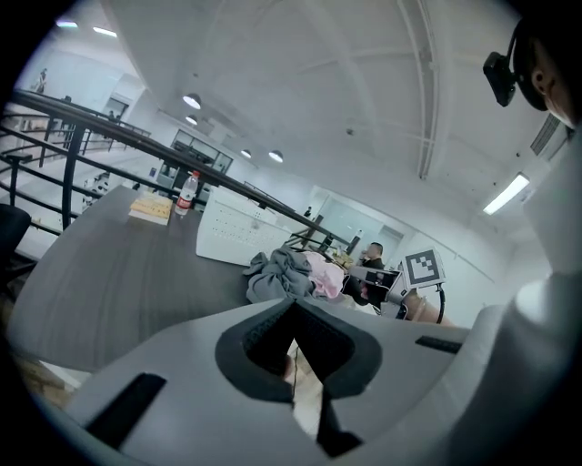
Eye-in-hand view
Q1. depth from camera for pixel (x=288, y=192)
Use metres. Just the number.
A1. 5.51

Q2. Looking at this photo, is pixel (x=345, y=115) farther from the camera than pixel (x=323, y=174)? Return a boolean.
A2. false

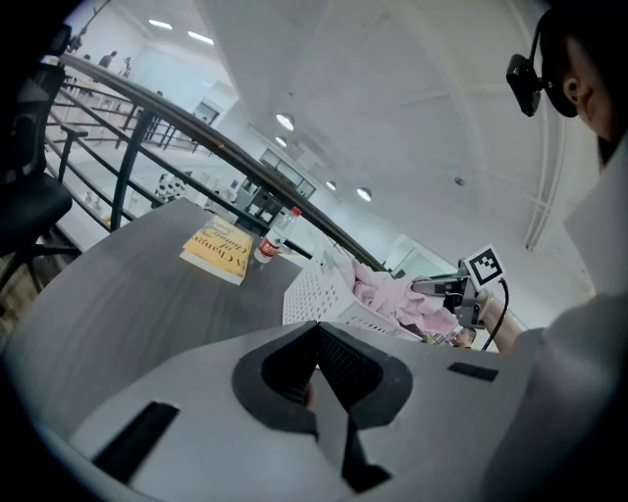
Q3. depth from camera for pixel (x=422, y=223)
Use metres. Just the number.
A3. 3.82

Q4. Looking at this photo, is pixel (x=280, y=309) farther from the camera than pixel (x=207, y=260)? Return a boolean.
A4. true

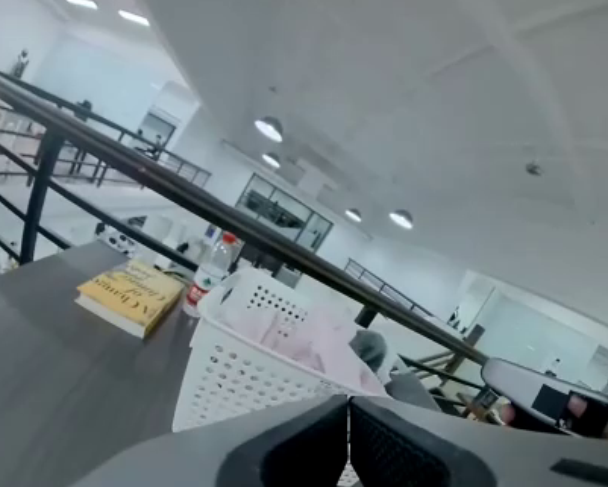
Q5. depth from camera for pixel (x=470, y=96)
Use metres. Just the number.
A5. 2.25

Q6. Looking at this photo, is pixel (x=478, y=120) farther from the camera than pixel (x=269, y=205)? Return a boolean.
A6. false

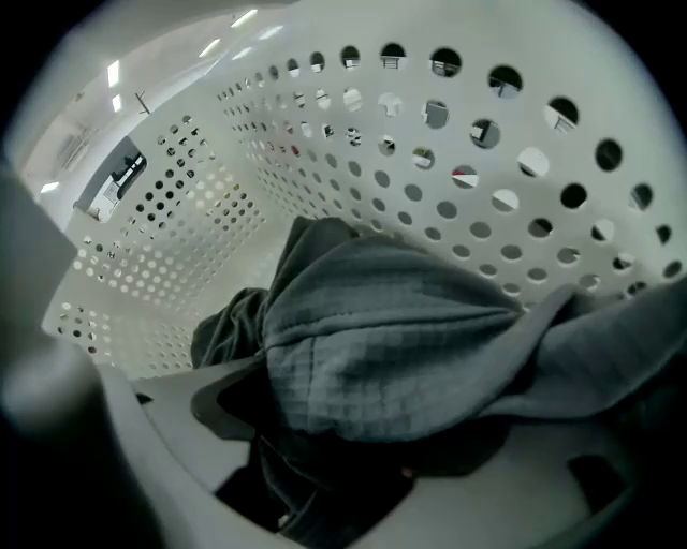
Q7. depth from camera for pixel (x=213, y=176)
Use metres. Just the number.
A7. 0.13

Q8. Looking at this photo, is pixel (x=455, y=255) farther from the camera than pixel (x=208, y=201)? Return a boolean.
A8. false

